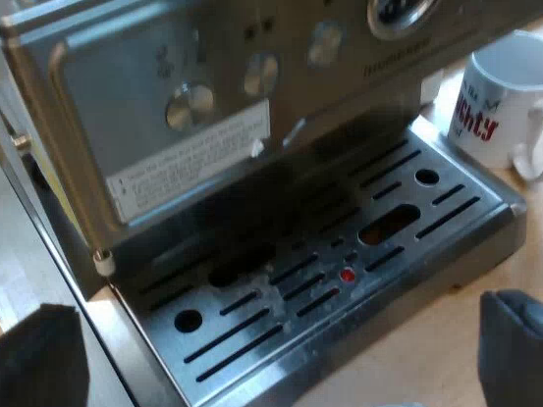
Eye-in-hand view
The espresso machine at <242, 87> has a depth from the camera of 0.215 m.
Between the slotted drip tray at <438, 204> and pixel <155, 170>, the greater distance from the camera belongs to the slotted drip tray at <438, 204>.
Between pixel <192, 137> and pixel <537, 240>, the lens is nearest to pixel <192, 137>.
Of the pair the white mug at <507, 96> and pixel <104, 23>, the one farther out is the white mug at <507, 96>.
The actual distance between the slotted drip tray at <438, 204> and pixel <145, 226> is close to 0.291 m.
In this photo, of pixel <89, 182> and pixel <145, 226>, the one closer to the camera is pixel <89, 182>.
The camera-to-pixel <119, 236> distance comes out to 0.229 m.
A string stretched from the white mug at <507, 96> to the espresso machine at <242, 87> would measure 0.354 m.
